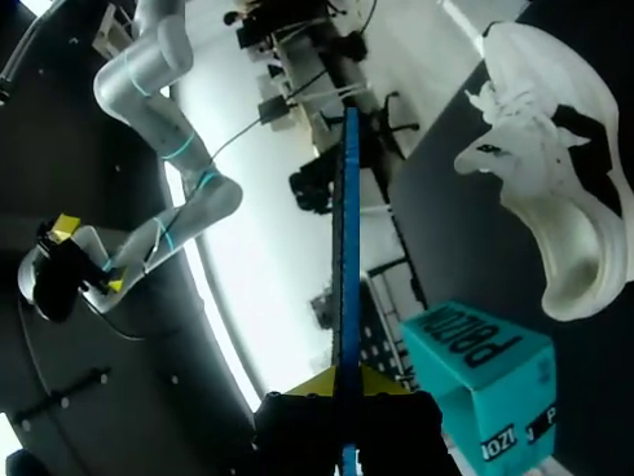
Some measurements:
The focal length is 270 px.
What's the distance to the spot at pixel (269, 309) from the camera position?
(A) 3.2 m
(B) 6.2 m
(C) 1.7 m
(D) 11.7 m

(A)

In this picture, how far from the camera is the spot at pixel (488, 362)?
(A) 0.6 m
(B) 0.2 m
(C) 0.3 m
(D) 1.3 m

(C)

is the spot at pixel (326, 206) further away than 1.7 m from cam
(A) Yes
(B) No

(A)

